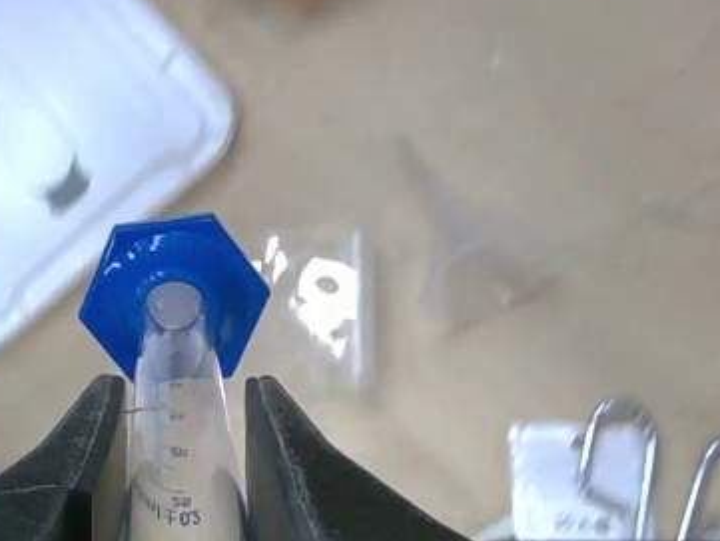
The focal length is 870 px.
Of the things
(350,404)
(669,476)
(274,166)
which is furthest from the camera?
(274,166)

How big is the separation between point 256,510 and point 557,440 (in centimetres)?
32.4

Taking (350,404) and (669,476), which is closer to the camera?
(669,476)

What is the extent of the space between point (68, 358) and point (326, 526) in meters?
0.425

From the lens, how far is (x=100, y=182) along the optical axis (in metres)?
0.496

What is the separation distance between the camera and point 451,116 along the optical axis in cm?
47.3

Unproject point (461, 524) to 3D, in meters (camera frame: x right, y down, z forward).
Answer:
(0.046, 0.119, 0.419)

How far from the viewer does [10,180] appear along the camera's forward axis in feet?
1.667

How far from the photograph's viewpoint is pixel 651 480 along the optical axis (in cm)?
40.4

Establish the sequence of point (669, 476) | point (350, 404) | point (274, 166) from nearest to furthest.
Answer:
point (669, 476) → point (350, 404) → point (274, 166)

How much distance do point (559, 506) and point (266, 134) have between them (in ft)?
0.802

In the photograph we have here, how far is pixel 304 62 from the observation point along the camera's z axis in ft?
1.631

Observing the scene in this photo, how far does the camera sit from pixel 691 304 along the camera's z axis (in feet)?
1.409

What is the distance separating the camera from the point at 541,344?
1.428 ft

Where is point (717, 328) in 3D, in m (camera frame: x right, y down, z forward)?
(0.158, 0.027, 0.425)

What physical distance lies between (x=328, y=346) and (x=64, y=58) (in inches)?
9.90

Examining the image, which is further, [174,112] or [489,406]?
[174,112]

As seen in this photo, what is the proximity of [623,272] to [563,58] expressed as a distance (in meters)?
0.116

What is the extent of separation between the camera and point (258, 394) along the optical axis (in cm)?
12.9

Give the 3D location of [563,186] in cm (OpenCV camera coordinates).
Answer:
(9.7, -4.1, 45.4)

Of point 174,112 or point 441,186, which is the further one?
point 174,112

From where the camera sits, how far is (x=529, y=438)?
0.417m

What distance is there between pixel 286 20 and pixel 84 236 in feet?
0.559
